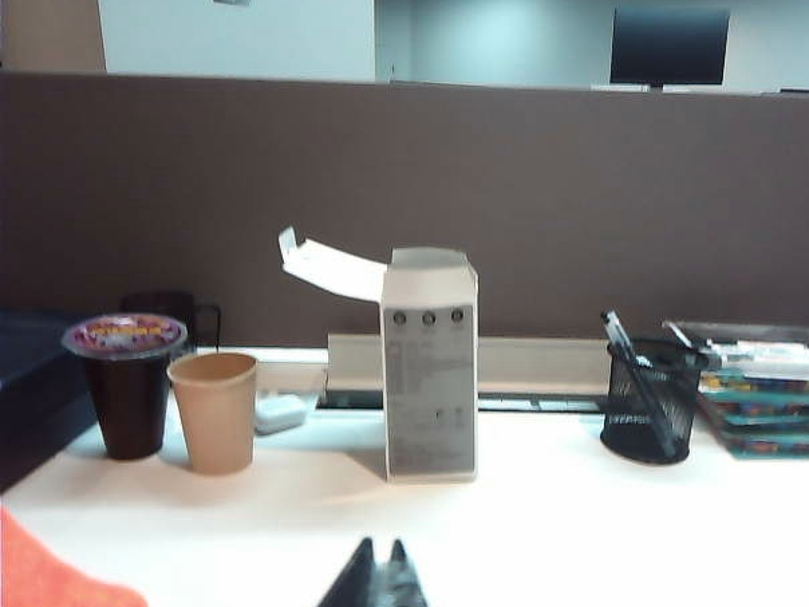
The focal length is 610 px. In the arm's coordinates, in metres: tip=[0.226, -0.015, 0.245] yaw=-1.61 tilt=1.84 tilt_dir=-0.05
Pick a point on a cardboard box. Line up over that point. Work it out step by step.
Cardboard box: at (429, 362)
Going straight down, the gripper lands: below the picture
Offset right in the picture ≈ -0.002 m
Offset up in the picture ≈ 0.388 m
Picture right, in the arm's axes = (cos(yaw), sin(yaw)) = (cos(-1.61), sin(-1.61)) = (-0.039, -0.999)
Picture up, in the arm's axes = (-sin(yaw), cos(yaw)) = (0.999, -0.039)
Move = offset right * picture right + offset up * picture up = -0.002 * (-0.039, -0.999) + 0.388 * (0.999, -0.039) = (0.388, -0.013) m
Target = tip + move = (0.226, -0.015) + (0.388, -0.013) = (0.614, -0.028) m
Distance to move = sqrt(0.388^2 + (-0.013)^2) = 0.388 m
Lined up before the move (within 0.02 m)? 0.388 >= 0.02, so no
